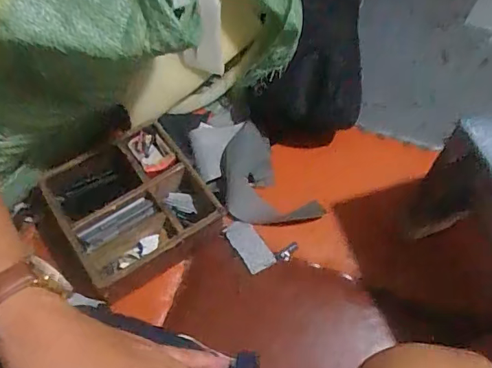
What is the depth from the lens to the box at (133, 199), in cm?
77.2
